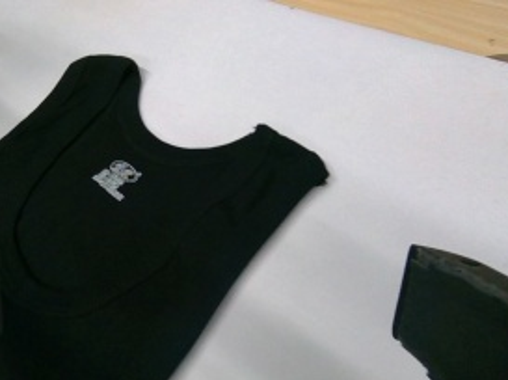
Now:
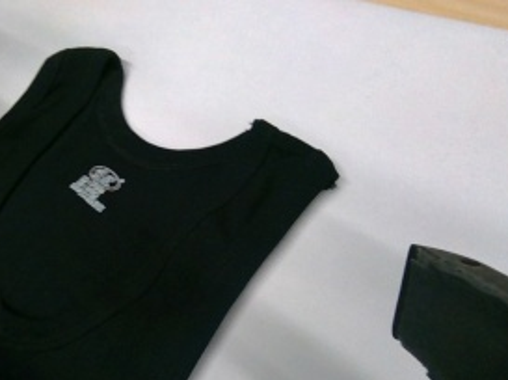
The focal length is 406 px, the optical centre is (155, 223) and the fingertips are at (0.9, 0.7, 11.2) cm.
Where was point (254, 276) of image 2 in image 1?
[251, 261]
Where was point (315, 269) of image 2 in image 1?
[306, 255]
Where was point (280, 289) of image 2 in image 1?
[274, 273]
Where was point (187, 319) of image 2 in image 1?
[193, 297]
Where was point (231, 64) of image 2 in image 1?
[238, 74]
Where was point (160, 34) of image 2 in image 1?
[174, 45]
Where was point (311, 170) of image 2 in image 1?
[305, 169]
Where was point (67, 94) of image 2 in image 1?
[90, 95]
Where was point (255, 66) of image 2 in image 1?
[259, 77]
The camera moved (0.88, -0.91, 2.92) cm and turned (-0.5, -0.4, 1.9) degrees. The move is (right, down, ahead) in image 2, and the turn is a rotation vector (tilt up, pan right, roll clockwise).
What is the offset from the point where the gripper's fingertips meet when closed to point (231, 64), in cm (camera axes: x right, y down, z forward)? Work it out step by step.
In image 1: (238, 74)
Lens distortion: small
Without the rotation = (238, 74) rotated by (0.5, 0.4, -1.9) degrees = (236, 67)
Disparity in x = 236 − 231 = 5 px, too small to triangulate
Depth ≈ 25.0 cm
Right of the camera = (x − centre x) × depth / focal length = (231 − 155) × 25.0 / 406 = 4.7 cm
Down from the camera = (y − centre y) × depth / focal length = (64 − 223) × 25.0 / 406 = -9.8 cm
Offset = (right, down, depth) − fingertips = (4.7, -9.8, 25.0) − (0.9, 0.7, 11.2) = (3.8, -10.5, 13.8) cm
Would the fingertips close on that exact spot? no
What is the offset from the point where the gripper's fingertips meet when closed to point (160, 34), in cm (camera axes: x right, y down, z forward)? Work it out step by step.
In image 1: (174, 45)
Lens distortion: small, but the shift is too small to rely on once the turn is undone
Depth ≈ 28.2 cm
Right of the camera = (x − centre x) × depth / focal length = (160 − 155) × 28.2 / 406 = 0.3 cm
Down from the camera = (y − centre y) × depth / focal length = (34 − 223) × 28.2 / 406 = -13.1 cm
Offset = (right, down, depth) − fingertips = (0.3, -13.1, 28.2) − (0.9, 0.7, 11.2) = (-0.6, -13.8, 17.0) cm
Would the fingertips close on that exact spot? no
